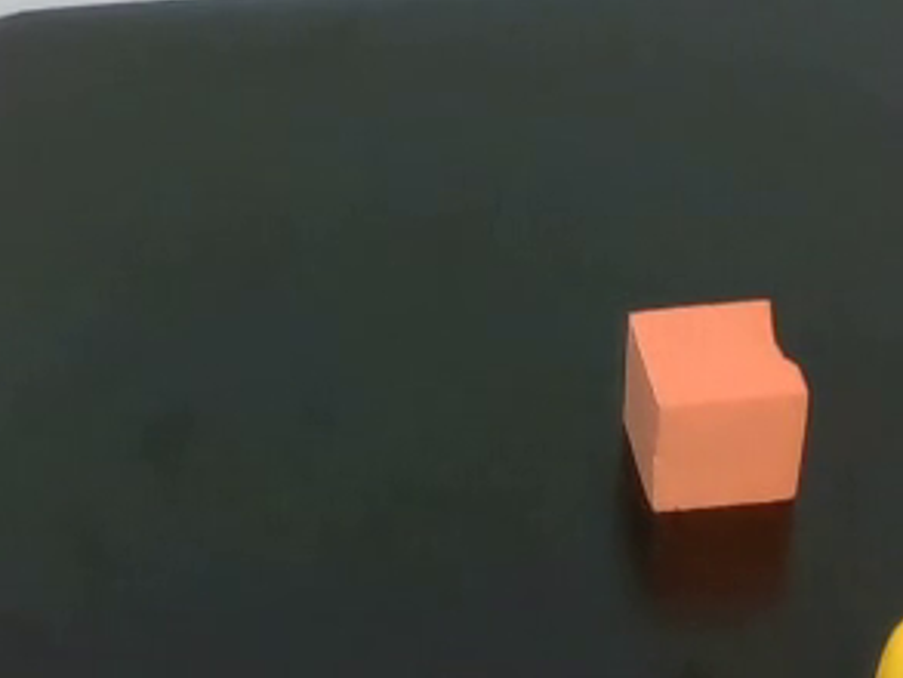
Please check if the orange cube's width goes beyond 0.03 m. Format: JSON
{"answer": true}
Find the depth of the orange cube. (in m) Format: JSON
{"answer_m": 0.474}
